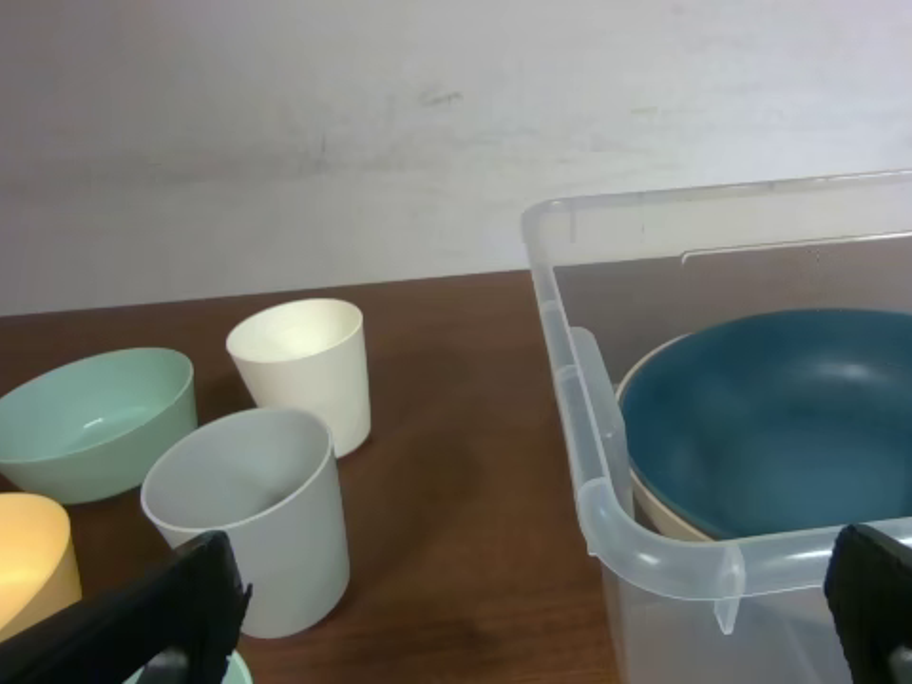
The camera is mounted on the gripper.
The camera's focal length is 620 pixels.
> is the gripper right of the green bowl seen at (76, 430)
(A) Yes
(B) No
A
> How far forward of the tool tip is the green bowl seen at (76, 430), along the tool axis?
(A) 272 millimetres
(B) 128 millimetres
(C) 61 millimetres
(D) 29 millimetres
A
> I need to know whether the blue plate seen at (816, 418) is less than 100 millimetres from the hand's fingertips.
(A) Yes
(B) No
B
